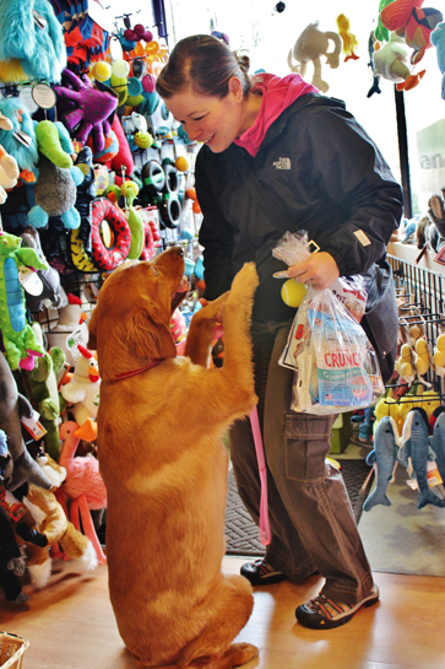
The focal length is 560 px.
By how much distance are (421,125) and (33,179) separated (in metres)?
2.16

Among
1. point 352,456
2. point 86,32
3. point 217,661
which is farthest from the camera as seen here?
point 352,456

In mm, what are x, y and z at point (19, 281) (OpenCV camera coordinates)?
(-668, -173, 1850)

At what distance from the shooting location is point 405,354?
92.3 inches

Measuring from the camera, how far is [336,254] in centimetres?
138

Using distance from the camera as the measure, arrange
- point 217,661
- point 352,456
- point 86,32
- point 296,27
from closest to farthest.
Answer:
1. point 217,661
2. point 86,32
3. point 352,456
4. point 296,27

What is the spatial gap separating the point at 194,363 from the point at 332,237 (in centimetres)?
58

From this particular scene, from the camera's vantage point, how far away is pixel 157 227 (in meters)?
3.37

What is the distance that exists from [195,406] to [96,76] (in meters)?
1.82

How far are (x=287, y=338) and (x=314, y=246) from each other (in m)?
0.27

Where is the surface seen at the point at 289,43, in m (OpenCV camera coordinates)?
(0.45, -1.96, 3.81)

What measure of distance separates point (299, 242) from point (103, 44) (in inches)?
71.5

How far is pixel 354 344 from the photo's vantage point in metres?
1.45

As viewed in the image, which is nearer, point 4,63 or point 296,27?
point 4,63

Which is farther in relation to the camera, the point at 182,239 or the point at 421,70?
the point at 182,239

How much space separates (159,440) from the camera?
1.44 m

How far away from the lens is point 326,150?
1440 mm

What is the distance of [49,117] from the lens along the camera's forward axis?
2.21 m

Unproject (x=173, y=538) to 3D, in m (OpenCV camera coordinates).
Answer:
(-0.13, 0.52, 1.44)

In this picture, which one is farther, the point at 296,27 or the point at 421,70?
the point at 296,27

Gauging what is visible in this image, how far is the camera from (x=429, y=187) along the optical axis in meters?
2.84

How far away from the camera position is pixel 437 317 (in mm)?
2251

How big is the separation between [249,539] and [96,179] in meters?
1.64
